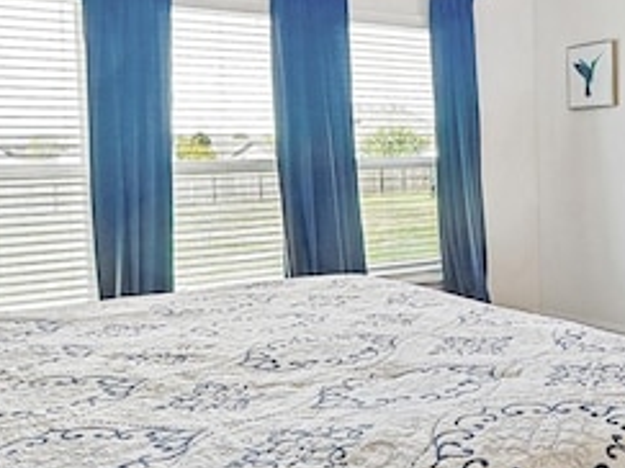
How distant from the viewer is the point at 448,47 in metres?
4.44

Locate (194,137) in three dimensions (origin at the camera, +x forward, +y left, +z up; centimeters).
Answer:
(399, 54, 47)

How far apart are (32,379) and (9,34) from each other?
2.38m

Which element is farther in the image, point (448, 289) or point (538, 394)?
point (448, 289)

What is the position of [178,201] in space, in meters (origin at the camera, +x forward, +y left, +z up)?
(3.98, 0.61, 0.16)

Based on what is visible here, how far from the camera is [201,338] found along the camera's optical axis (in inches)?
79.1

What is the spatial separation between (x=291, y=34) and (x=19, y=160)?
53.8 inches

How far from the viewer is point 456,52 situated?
4.46 metres

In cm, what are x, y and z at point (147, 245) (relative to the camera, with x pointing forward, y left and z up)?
(379, 71, -4)

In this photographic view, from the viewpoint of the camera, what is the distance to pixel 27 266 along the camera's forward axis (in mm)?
3748

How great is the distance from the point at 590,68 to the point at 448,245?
1323 mm

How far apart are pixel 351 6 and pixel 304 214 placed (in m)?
1.16

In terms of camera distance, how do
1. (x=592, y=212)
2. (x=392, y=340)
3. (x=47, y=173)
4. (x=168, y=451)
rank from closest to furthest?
(x=168, y=451), (x=392, y=340), (x=47, y=173), (x=592, y=212)

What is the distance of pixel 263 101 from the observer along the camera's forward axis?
4108 mm

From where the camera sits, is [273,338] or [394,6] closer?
[273,338]

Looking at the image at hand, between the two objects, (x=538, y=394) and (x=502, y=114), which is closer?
(x=538, y=394)

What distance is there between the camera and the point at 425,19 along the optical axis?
444 cm

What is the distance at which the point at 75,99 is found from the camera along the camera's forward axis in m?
3.78

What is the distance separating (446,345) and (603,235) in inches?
120

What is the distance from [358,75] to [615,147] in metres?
1.51

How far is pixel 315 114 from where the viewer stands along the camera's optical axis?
409 centimetres

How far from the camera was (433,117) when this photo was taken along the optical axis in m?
4.50

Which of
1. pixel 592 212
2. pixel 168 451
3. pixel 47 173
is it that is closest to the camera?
pixel 168 451
